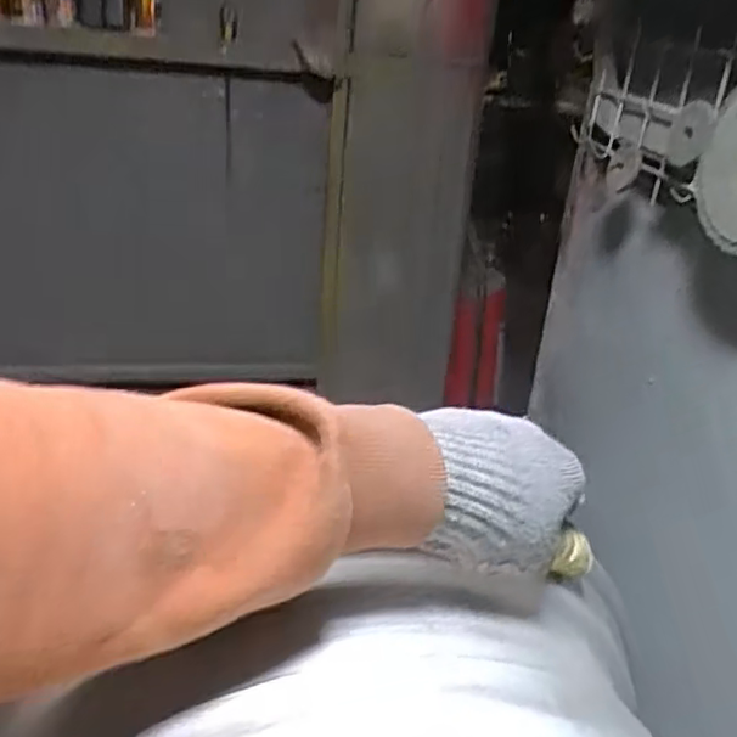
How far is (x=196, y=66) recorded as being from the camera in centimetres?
122.2

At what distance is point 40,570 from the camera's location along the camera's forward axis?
24.9 cm

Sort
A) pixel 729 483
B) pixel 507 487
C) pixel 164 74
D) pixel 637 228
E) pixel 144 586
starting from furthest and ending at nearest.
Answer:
pixel 164 74 > pixel 637 228 > pixel 729 483 > pixel 507 487 > pixel 144 586

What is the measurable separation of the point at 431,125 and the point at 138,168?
0.560 meters

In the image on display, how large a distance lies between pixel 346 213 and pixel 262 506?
1.436 meters

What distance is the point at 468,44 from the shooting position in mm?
1370

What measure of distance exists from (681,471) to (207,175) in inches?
43.50

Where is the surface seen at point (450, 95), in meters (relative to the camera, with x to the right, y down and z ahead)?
(0.154, -0.511, 1.419)

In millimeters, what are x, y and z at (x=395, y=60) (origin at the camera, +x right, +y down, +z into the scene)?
(46, -512, 1262)

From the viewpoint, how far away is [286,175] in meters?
1.539

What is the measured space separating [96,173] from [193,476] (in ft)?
4.359

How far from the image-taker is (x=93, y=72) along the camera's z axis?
1197 mm

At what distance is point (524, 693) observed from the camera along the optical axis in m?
0.302

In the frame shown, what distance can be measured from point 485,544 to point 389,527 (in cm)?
4.8

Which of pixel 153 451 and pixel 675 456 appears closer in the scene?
pixel 153 451

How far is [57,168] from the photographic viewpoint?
55.95 inches

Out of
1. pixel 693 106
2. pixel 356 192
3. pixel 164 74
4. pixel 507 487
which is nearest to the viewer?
pixel 507 487

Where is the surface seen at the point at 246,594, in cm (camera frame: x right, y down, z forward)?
(-4.2, 7.8, 27.2)

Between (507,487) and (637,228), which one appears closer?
(507,487)

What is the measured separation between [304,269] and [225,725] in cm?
159.1

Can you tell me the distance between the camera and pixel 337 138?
1437 mm

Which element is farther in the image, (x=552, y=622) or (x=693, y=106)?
(x=693, y=106)

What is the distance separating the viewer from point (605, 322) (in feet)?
2.774
